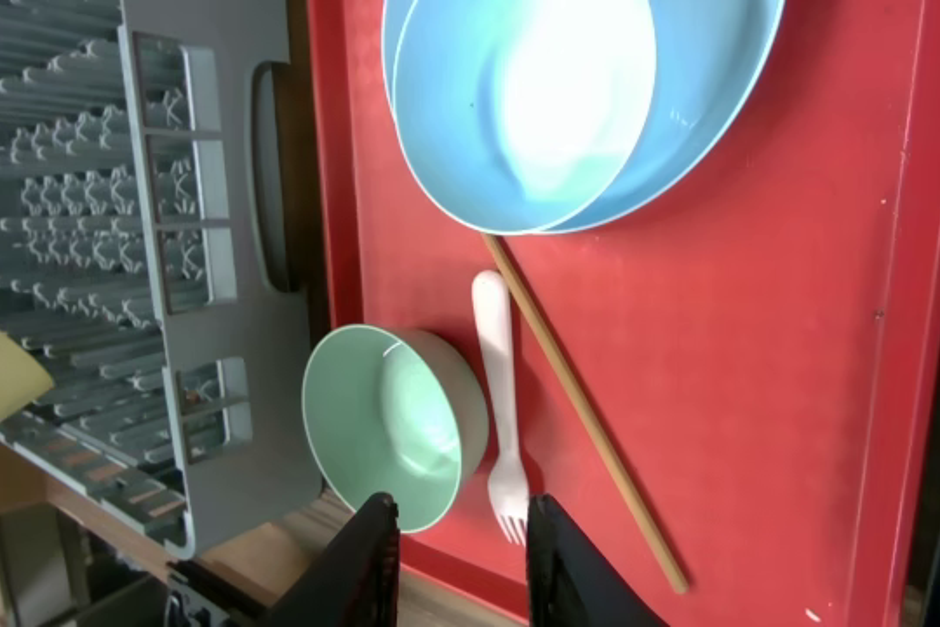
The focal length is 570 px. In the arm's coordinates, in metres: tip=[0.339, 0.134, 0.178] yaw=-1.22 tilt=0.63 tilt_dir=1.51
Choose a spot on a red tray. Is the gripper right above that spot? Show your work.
Red tray: pixel (742, 305)
Where the gripper would land: (699, 325)
Gap right in the picture ~ 0.016 m
Gap up in the picture ~ 0.010 m
Picture right, in the arm's axes = (cos(yaw), sin(yaw)) = (cos(-1.22), sin(-1.22)) = (0.344, -0.939)
Picture up, in the arm's axes = (-sin(yaw), cos(yaw)) = (0.939, 0.344)
Move = gap right * picture right + gap up * picture up = 0.016 * (0.344, -0.939) + 0.010 * (0.939, 0.344) = (0.015, -0.012) m
Target = tip + move = (0.339, 0.134) + (0.015, -0.012) = (0.354, 0.122) m
Distance to move = sqrt(0.015**2 + (-0.012)**2) = 0.019 m
Lined up (within 0.02 m)? 0.019 < 0.02, so yes
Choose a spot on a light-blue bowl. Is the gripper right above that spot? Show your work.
Light-blue bowl: pixel (526, 72)
Where the gripper would land: (699, 325)
Gap right in the picture ~ -0.085 m
Gap up in the picture ~ 0.113 m
Picture right, in the arm's axes = (cos(yaw), sin(yaw)) = (cos(-1.22), sin(-1.22)) = (0.344, -0.939)
Picture up, in the arm's axes = (-sin(yaw), cos(yaw)) = (0.939, 0.344)
Move = gap right * picture right + gap up * picture up = -0.085 * (0.344, -0.939) + 0.113 * (0.939, 0.344) = (0.077, 0.119) m
Target = tip + move = (0.339, 0.134) + (0.077, 0.119) = (0.416, 0.253) m
Distance to move = sqrt(0.077**2 + 0.119**2) = 0.142 m
Lined up (within 0.02 m)? 0.142 >= 0.02, so no
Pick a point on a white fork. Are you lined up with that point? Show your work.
White fork: pixel (488, 289)
Where the gripper would land: (699, 325)
Gap right in the picture ~ -0.105 m
Gap up in the picture ~ 0.007 m
Picture right, in the arm's axes = (cos(yaw), sin(yaw)) = (cos(-1.22), sin(-1.22)) = (0.344, -0.939)
Picture up, in the arm's axes = (-sin(yaw), cos(yaw)) = (0.939, 0.344)
Move = gap right * picture right + gap up * picture up = -0.105 * (0.344, -0.939) + 0.007 * (0.939, 0.344) = (-0.030, 0.101) m
Target = tip + move = (0.339, 0.134) + (-0.030, 0.101) = (0.309, 0.235) m
Distance to move = sqrt((-0.030)**2 + 0.101**2) = 0.105 m
Lined up (within 0.02 m)? 0.105 >= 0.02, so no
